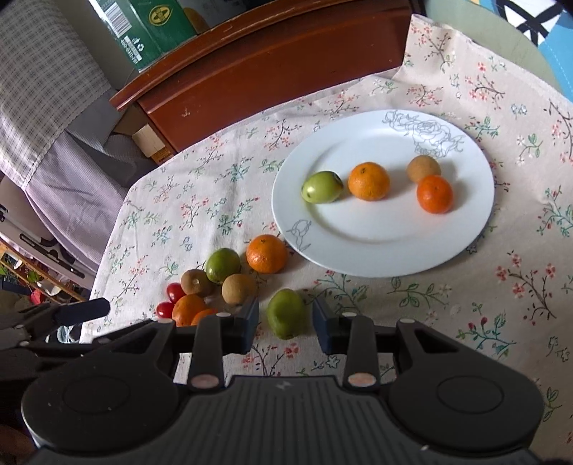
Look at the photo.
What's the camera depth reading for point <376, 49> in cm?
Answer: 28.6 centimetres
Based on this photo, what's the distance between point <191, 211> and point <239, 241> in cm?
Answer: 10.7 centimetres
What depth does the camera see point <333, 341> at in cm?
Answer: 9.6 centimetres
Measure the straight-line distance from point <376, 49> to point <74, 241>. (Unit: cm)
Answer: 78.1 centimetres
